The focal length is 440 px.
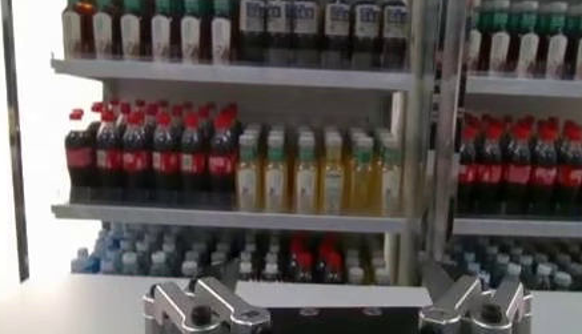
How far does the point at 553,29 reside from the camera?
1.075 meters

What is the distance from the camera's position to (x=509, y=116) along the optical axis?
4.303 ft

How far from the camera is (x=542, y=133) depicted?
1.112 metres

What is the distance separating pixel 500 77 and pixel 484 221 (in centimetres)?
35.9

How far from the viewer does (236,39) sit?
1090 millimetres

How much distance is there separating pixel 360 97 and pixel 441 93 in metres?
0.499

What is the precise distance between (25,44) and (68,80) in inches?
10.87

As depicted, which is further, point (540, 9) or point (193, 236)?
point (193, 236)

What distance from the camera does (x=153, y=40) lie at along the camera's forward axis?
42.30 inches

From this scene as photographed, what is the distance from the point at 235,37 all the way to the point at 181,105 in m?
0.302

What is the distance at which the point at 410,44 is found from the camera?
1074mm

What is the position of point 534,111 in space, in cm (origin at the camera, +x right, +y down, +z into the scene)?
(79.8, -18.3, 140.3)

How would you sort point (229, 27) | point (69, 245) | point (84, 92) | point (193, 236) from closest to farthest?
point (229, 27)
point (193, 236)
point (84, 92)
point (69, 245)

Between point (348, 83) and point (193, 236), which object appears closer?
point (348, 83)

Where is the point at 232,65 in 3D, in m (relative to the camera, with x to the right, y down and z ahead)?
(-0.142, -0.247, 1.077)

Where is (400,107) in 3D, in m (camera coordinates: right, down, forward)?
(0.351, -0.192, 1.399)

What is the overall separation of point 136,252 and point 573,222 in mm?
1139

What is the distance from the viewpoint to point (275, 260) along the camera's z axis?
3.911ft

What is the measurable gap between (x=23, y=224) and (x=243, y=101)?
2.291 ft

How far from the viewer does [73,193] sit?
1130 millimetres

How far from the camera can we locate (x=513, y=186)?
3.636 ft

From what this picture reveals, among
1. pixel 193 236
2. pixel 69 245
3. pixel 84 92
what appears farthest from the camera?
pixel 69 245

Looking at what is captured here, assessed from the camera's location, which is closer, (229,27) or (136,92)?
(229,27)
